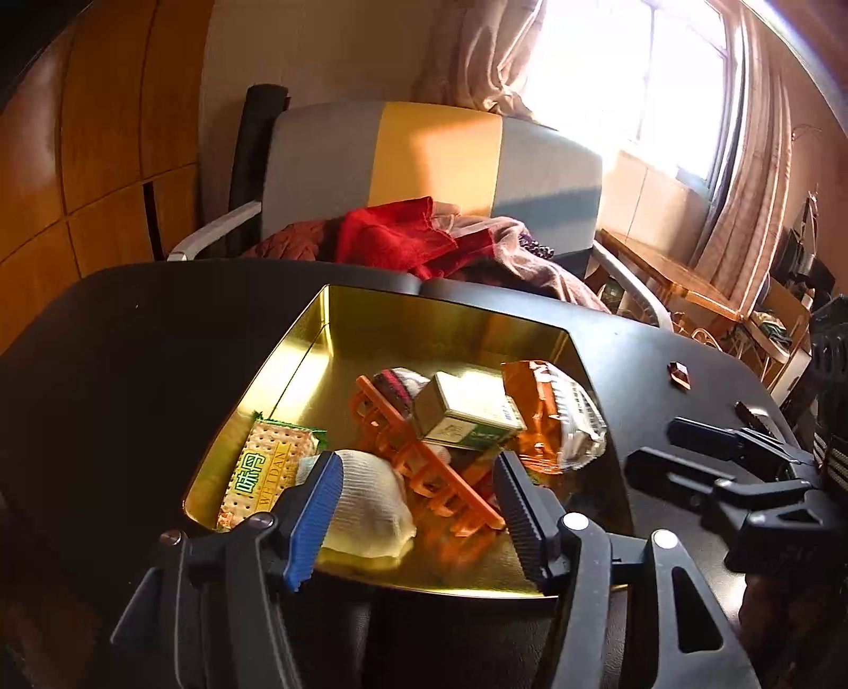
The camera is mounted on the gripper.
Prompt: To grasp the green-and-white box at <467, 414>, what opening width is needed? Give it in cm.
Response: Looks like 3.9 centimetres.

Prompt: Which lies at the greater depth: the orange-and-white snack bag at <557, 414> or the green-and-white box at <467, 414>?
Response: The orange-and-white snack bag lies farther out.

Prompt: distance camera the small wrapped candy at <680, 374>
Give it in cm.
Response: About 38.8 centimetres.

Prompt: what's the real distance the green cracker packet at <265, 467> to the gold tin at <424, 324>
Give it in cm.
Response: They're about 22.1 centimetres apart.

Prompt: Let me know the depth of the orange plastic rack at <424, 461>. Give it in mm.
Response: The depth is 180 millimetres.

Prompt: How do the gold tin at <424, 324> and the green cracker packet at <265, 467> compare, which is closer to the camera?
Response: Closer: the green cracker packet

